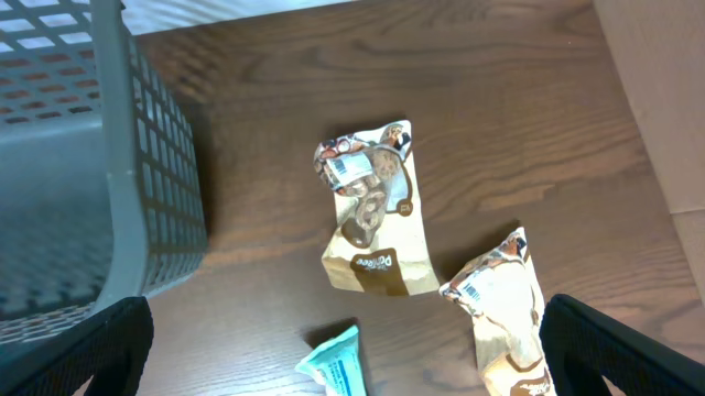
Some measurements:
From where the picture was taken, the point at (66, 161) is about 45.2cm away.
From where the picture was taken, the point at (273, 233) is about 47.5cm away.
From where the picture was taken, the point at (637, 369) is about 6.5cm away.
